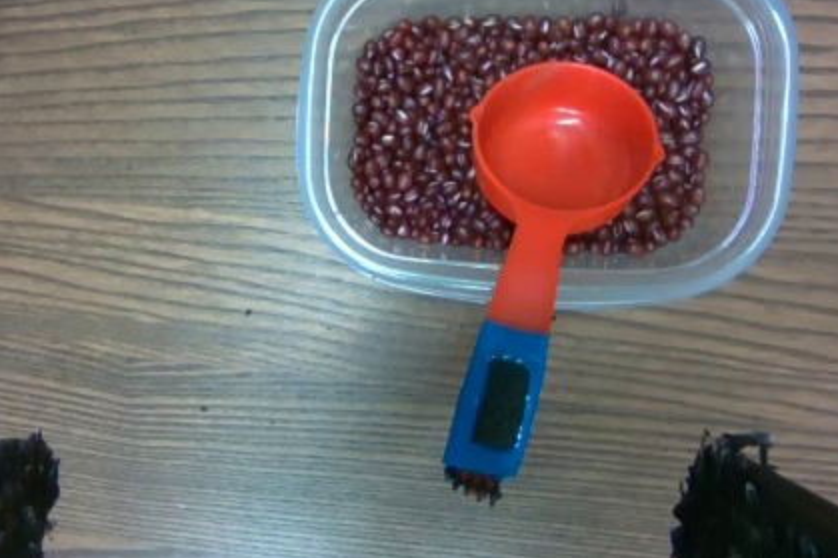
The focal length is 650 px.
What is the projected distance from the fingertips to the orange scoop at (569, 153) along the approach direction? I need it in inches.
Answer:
about 6.7 in
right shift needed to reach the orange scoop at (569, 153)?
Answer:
yes
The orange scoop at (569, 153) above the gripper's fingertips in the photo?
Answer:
yes
